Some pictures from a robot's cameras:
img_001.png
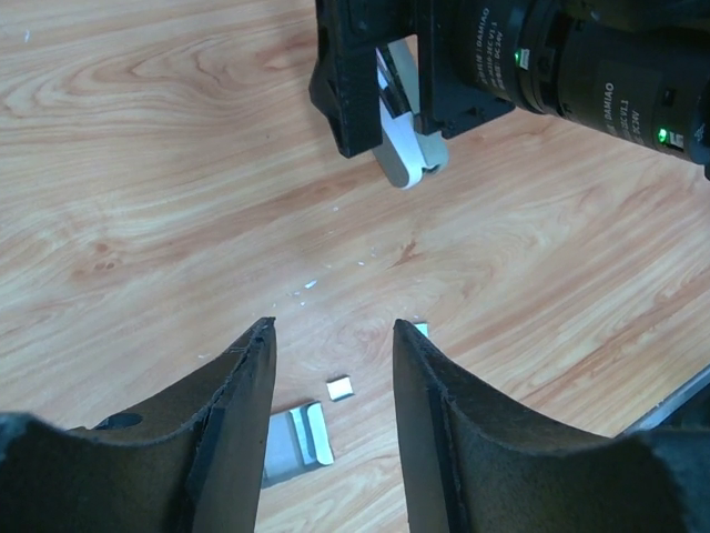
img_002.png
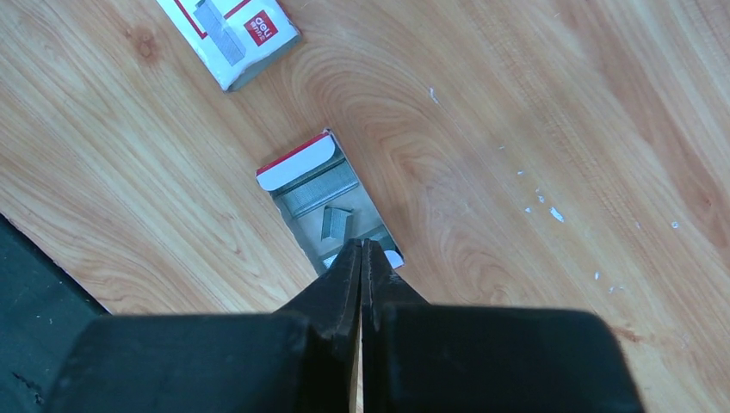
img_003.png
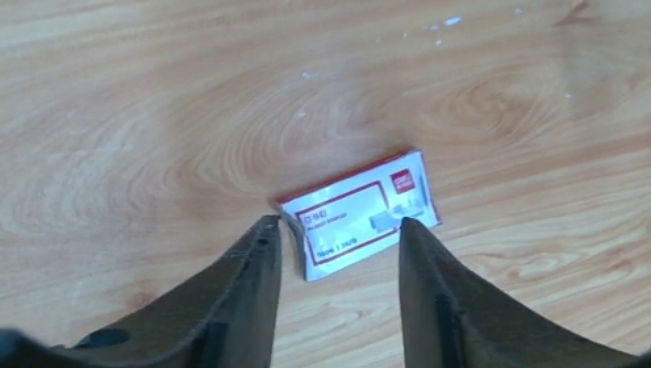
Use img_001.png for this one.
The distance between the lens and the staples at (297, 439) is 29.1 cm.
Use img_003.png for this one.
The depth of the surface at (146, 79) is 24.6 cm.
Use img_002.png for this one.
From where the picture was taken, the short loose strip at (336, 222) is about 17.0 cm away.
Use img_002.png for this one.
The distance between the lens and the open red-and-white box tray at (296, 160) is 15.7 cm.
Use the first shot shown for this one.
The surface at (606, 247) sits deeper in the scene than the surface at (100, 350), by 14.6 cm.
